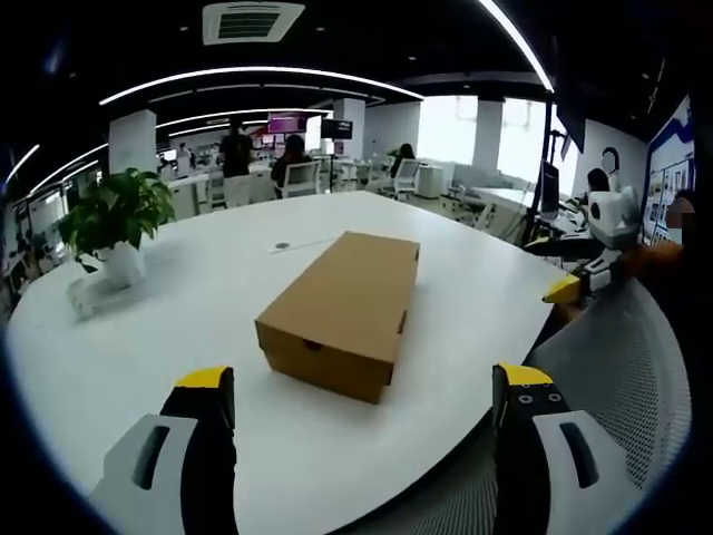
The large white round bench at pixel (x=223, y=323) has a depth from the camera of 34 centimeters.
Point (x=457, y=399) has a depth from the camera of 25 centimeters.
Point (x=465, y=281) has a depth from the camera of 51 centimeters.
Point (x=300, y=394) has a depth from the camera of 25 centimeters.
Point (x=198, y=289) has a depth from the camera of 42 centimeters.
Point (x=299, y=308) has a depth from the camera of 26 centimeters.
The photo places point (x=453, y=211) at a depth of 408 centimeters.
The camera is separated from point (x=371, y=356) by 21 centimeters.
